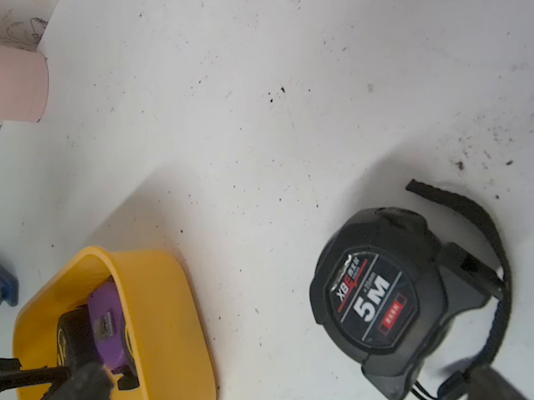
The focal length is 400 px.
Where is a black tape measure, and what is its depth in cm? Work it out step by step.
Pixel: (395, 281)
Opposite edges: (350, 219), (492, 360)
Size in pixels = sqrt((492 - 350)^2 + (360 - 219)^2) = 200 px
Real size ≈ 8.9 cm
Depth = focal length * real size / size in pixels = 400 * 8.9 / 200 = 17.8 cm
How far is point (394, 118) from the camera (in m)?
0.216
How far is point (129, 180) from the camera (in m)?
0.386
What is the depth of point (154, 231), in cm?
35.9
